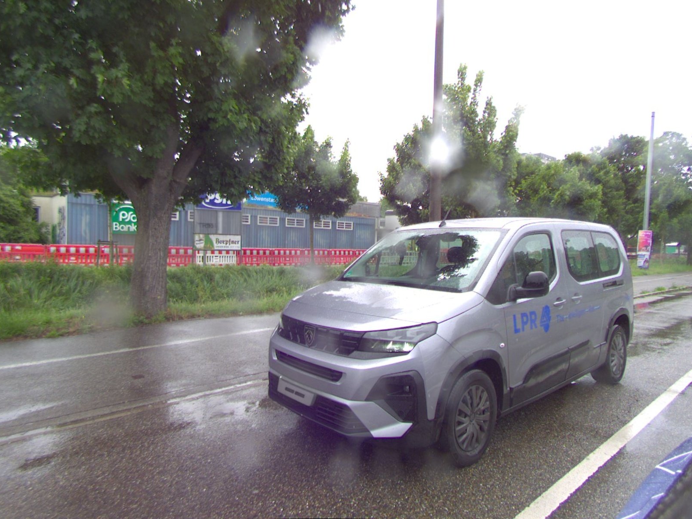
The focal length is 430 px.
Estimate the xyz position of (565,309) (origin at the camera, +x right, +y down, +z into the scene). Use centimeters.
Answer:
(197, 43, 397)

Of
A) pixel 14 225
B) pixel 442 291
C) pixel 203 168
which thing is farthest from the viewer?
pixel 14 225

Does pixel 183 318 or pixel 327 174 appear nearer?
pixel 183 318

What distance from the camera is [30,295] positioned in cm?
1140

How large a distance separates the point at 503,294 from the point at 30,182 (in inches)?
319

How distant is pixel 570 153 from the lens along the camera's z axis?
39855 mm

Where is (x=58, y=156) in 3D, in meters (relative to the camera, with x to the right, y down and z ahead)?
(-4.63, -1.59, 6.67)

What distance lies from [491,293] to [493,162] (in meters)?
12.4

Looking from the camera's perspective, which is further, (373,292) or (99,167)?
(99,167)

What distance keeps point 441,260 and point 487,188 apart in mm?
10412

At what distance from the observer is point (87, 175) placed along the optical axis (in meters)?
8.08

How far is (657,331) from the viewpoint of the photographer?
27.1 feet

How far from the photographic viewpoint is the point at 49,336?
20.5 feet

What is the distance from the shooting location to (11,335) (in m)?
6.16

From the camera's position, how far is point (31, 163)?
302 inches

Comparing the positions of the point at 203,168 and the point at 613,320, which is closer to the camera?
the point at 613,320

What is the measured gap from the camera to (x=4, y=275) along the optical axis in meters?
11.5

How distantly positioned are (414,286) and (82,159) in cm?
597

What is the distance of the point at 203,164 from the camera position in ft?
27.0

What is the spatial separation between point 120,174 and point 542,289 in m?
6.67

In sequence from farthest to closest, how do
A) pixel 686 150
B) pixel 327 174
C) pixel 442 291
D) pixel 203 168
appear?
1. pixel 686 150
2. pixel 327 174
3. pixel 203 168
4. pixel 442 291

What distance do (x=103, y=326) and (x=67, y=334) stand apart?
579 millimetres

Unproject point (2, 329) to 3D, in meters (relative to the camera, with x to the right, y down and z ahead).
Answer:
(-5.13, 1.01, 6.18)
